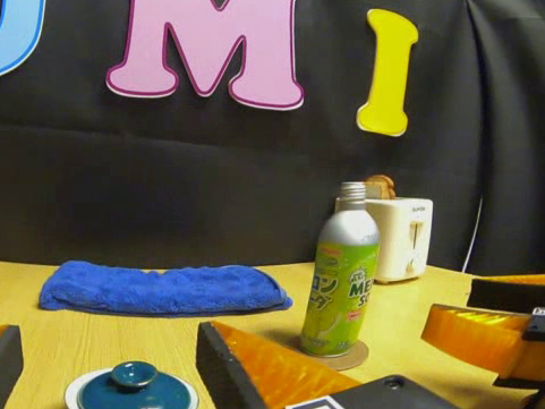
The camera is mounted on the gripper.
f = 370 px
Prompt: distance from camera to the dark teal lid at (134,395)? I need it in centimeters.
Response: 17.0cm

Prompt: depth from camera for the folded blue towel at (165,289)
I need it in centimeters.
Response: 48.7cm

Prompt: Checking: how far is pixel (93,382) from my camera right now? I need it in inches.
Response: 7.0in

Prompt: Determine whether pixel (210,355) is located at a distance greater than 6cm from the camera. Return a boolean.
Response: true

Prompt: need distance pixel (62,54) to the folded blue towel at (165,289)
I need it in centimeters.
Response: 44.9cm

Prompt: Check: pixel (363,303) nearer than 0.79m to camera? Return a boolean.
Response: true

